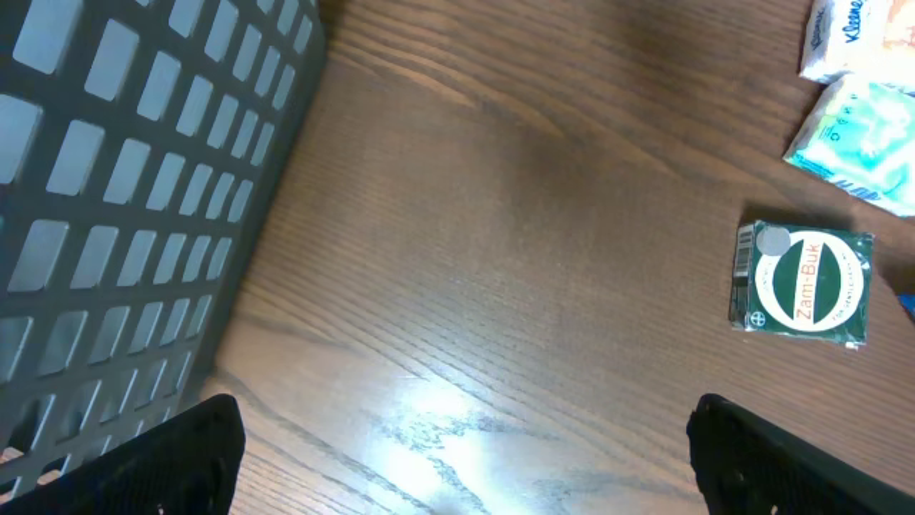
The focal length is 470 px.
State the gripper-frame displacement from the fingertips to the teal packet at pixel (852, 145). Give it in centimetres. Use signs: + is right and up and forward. 21.6, 1.7, 18.4
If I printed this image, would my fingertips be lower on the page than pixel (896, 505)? no
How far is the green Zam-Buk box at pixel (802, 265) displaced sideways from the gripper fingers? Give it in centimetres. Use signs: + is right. 19.1
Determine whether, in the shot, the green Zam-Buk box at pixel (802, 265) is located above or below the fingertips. above
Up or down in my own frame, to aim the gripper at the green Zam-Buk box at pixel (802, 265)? down
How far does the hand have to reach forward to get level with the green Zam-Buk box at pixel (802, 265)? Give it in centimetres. 15.8
